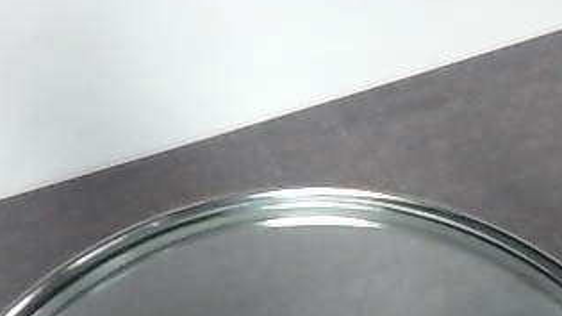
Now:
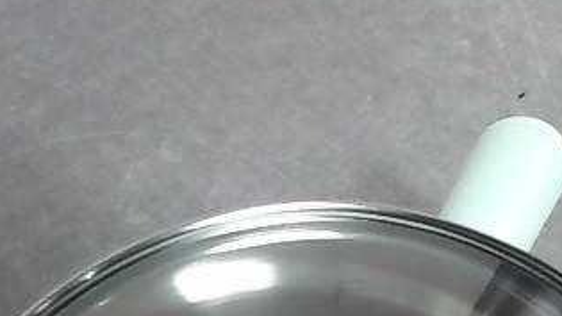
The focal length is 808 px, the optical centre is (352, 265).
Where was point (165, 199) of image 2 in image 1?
hidden
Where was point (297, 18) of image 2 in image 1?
out of view
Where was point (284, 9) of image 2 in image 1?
out of view
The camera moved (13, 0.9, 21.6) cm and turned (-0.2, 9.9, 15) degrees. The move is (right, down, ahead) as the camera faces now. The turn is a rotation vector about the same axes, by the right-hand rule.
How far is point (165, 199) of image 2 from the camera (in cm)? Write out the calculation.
Match in image 1: hidden, so can't triangulate
Estimated depth ~ 38.1 cm
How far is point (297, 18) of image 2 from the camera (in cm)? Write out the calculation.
Match in image 1: out of view, so can't triangulate
Estimated depth ~ 46.6 cm
